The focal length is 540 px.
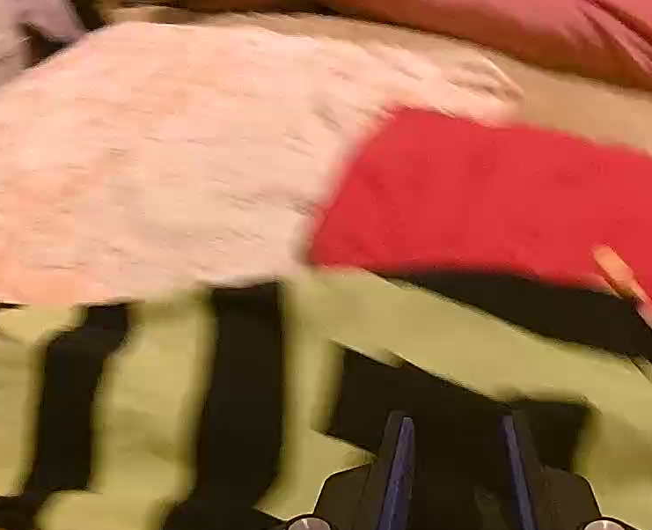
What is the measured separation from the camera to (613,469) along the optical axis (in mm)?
177

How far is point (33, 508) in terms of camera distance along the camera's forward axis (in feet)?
0.56

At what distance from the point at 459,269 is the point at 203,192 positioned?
0.20 metres

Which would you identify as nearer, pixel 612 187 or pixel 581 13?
pixel 612 187

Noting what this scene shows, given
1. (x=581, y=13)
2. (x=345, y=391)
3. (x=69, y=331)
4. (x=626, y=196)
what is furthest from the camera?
(x=581, y=13)

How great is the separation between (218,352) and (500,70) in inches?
21.04

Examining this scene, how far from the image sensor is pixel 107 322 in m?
0.27

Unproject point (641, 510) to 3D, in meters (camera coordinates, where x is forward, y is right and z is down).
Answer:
(0.169, 0.119, 0.096)

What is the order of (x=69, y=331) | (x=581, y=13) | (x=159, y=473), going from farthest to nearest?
1. (x=581, y=13)
2. (x=69, y=331)
3. (x=159, y=473)

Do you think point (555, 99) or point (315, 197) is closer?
point (315, 197)

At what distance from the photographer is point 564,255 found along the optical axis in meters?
0.30

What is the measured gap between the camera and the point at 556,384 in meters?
0.22

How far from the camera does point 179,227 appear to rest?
34.7 centimetres

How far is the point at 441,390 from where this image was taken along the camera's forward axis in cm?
21.9

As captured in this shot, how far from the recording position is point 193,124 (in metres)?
0.48

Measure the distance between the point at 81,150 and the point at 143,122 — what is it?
0.226 feet

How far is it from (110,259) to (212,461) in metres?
0.17

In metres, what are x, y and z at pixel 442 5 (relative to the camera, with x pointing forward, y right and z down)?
(0.694, 0.146, -0.369)

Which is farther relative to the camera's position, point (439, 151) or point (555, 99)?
point (555, 99)

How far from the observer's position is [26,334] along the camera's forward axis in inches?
9.64

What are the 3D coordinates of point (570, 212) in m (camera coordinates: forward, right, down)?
(0.329, 0.159, -0.036)

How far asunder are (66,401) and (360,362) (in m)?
0.14
